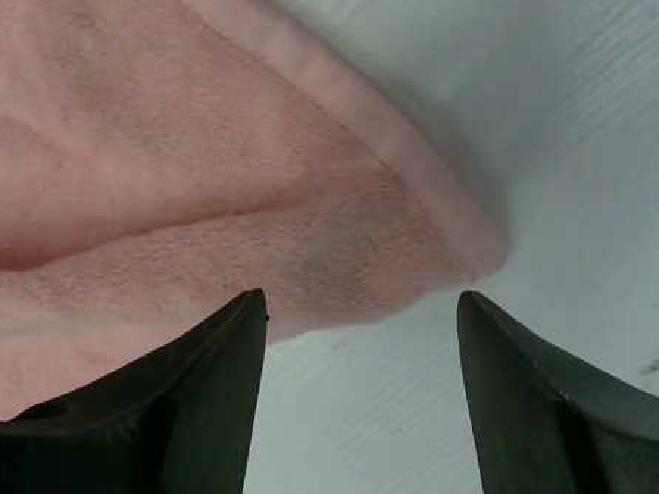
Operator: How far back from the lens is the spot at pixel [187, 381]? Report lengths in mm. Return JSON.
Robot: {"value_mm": 89}
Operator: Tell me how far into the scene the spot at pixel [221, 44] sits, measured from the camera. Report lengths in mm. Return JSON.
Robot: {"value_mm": 168}
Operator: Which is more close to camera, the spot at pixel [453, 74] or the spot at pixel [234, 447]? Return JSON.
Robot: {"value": "spot at pixel [234, 447]"}
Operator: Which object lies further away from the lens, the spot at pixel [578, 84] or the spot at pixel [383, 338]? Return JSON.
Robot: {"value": "spot at pixel [383, 338]"}
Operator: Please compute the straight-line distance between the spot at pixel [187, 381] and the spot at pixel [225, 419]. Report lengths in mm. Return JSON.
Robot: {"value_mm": 23}
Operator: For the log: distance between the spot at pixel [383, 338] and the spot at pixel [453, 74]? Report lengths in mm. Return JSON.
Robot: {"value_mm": 95}
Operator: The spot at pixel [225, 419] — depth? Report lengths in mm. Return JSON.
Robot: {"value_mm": 109}
